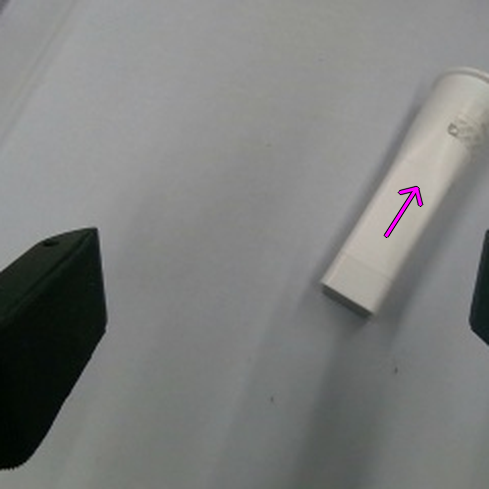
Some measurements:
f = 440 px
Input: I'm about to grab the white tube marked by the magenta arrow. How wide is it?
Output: ~2.0 centimeters
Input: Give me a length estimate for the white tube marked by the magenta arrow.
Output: ~9.3 centimeters
